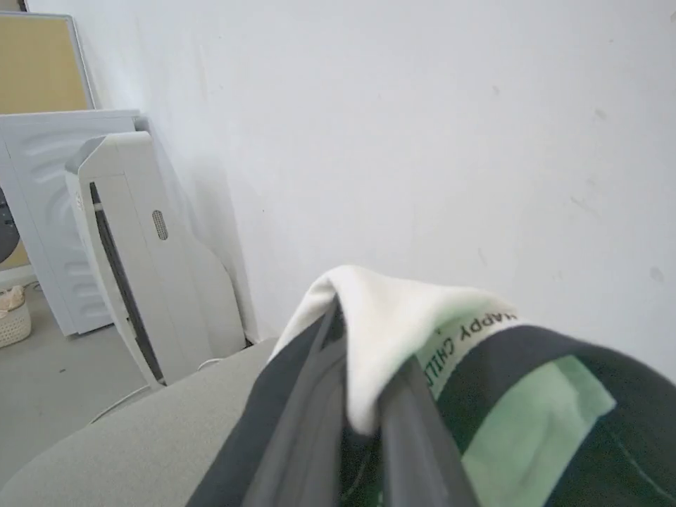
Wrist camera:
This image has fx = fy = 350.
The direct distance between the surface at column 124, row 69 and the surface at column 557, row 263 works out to 1939 mm.
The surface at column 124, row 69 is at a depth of 1626 mm.
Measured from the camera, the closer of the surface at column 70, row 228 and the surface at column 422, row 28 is the surface at column 422, row 28.
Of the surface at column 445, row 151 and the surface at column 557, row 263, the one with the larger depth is the surface at column 445, row 151.
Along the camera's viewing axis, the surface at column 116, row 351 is 1434 mm out.
